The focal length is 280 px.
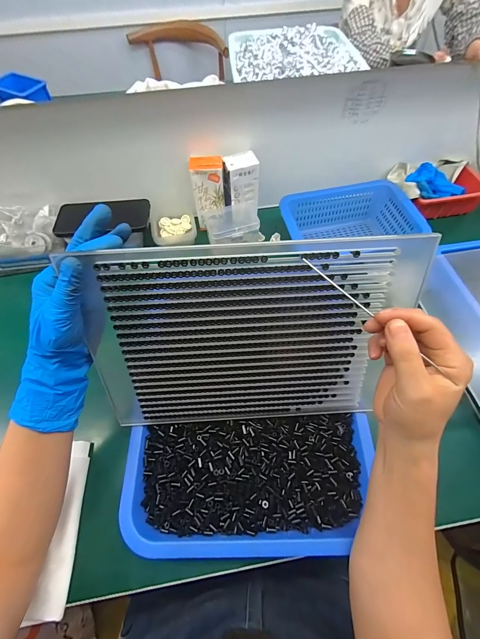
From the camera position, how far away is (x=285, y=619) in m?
0.332

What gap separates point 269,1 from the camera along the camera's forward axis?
1328mm

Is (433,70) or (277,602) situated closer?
(277,602)

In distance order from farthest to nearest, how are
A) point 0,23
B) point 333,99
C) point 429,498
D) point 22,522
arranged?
point 0,23
point 333,99
point 22,522
point 429,498

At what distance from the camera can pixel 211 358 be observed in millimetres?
301

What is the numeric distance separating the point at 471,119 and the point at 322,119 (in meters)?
0.282

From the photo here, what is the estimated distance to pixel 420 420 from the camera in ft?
0.687

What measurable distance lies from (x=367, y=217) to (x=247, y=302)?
42.9 cm

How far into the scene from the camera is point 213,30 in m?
1.341

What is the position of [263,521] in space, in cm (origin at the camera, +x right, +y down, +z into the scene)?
(2.7, 23.0, 31.3)

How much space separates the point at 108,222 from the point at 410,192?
55.5cm

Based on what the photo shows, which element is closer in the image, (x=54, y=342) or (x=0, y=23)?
(x=54, y=342)

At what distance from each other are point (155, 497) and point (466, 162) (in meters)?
0.813

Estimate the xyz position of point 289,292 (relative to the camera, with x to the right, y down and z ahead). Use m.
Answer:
(0.047, -0.026, 0.261)

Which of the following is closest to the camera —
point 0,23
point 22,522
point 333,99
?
point 22,522

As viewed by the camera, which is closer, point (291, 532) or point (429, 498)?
point (429, 498)

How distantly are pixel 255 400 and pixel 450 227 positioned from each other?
58.9cm

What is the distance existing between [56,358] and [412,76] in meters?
0.627

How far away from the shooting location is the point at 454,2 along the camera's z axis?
931mm

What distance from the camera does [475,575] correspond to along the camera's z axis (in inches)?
35.72

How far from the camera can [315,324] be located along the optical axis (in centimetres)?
28.1

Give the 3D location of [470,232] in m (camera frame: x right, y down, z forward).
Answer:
(0.485, -0.183, 0.579)

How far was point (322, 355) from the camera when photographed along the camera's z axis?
30.4 centimetres
